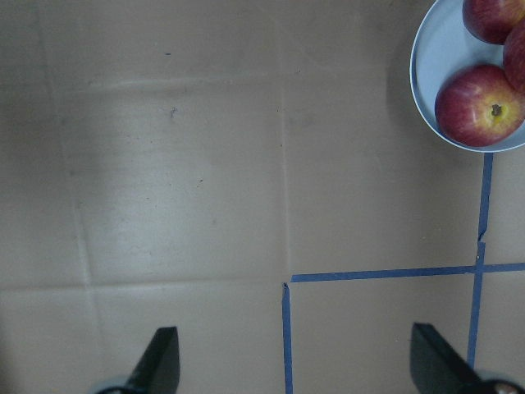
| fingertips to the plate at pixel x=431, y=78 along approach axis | 0.262 m |
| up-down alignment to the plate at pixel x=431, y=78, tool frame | Up 0.162 m |
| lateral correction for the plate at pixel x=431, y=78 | Right |
